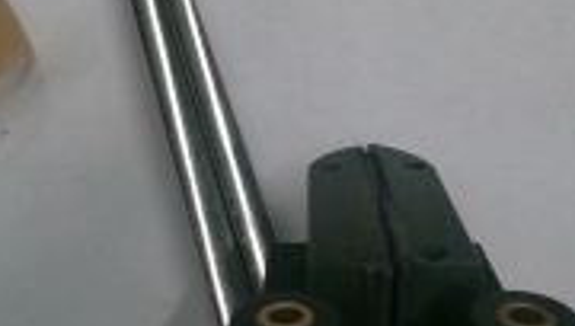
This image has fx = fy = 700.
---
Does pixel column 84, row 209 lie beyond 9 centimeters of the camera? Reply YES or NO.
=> YES
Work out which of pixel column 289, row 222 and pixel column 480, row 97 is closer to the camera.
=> pixel column 289, row 222
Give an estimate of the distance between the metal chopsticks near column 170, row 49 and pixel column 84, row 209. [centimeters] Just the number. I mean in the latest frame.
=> 3.3
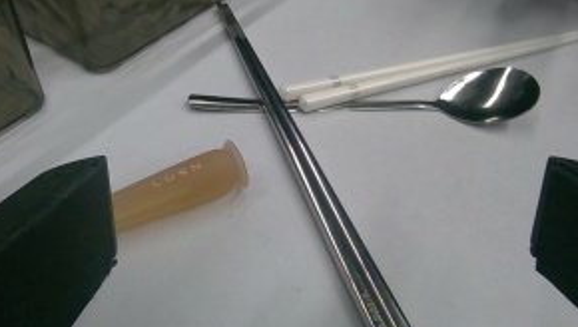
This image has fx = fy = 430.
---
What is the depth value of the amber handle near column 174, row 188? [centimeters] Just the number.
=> 16.7
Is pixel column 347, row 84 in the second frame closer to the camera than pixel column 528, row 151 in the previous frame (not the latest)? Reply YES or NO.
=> NO
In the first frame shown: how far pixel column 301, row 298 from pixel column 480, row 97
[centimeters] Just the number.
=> 7.4
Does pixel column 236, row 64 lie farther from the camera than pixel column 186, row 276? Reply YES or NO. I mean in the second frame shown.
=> YES
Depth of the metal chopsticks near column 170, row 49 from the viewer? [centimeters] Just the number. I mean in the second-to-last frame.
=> 12.7
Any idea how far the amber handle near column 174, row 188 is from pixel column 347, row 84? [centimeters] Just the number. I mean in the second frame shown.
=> 11.7
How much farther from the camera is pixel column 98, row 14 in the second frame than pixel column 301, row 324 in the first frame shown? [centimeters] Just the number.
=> 13.0
